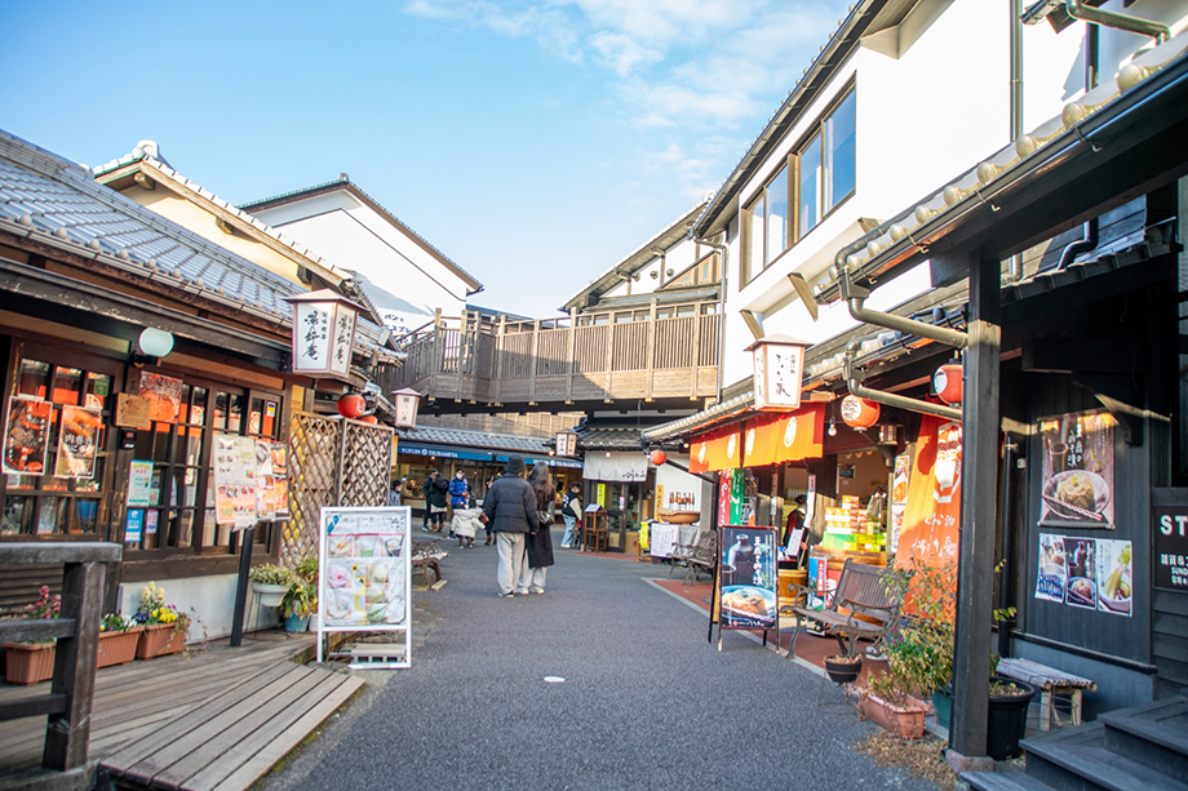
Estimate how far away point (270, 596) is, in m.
7.69
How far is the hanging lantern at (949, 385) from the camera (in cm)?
583.2
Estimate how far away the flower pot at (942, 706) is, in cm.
529.3
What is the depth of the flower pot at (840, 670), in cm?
677.3
